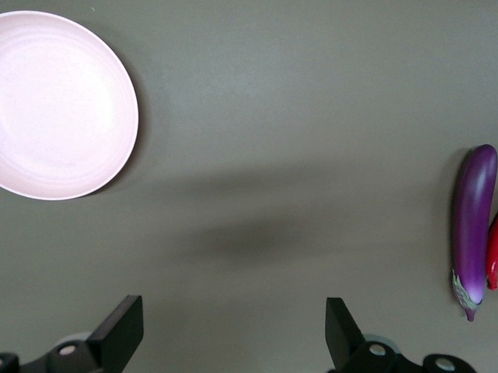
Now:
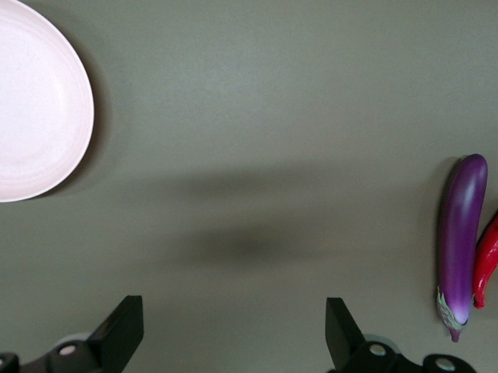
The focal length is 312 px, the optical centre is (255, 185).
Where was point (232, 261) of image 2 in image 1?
[261, 249]
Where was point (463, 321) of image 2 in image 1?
[477, 301]
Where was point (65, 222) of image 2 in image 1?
[111, 217]
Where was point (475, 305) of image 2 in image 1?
[489, 286]
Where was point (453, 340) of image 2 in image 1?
[469, 319]
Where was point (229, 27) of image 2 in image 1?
[256, 35]
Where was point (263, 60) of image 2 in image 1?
[287, 64]
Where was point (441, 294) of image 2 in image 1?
[456, 276]
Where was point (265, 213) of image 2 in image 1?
[291, 204]
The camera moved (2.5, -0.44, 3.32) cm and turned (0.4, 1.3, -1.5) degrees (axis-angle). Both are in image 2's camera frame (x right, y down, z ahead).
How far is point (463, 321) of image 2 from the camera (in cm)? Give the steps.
Same point in image 1: (477, 301)
Lens distortion: small
Corrected for the turn = (477, 301) rotated by (-0.4, -1.3, 1.5) degrees = (464, 307)
Disparity in y = 307 - 321 = -14 px
Pixels from centre = 307 - 185 = 122 px
Depth = (focal length * move down - pixels from centre * move ahead) / disparity = (312 * (-0.44) - 122 * 3.32) / (-14) = (-137.28 - 405.04) / (-14) = -542.32 / (-14) = 38.7 cm
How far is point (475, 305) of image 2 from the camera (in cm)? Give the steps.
Same point in image 1: (489, 286)
Lens distortion: small
Corrected for the turn = (489, 286) rotated by (-0.4, -1.3, 1.5) degrees = (476, 293)
Disparity in y = 293 - 305 = -12 px
Pixels from centre = 293 - 185 = 108 px
Depth = (focal length * move down - pixels from centre * move ahead) / disparity = (312 * (-0.44) - 108 * 3.32) / (-12) = (-137.28 - 358.56) / (-12) = -495.84 / (-12) = 41.3 cm
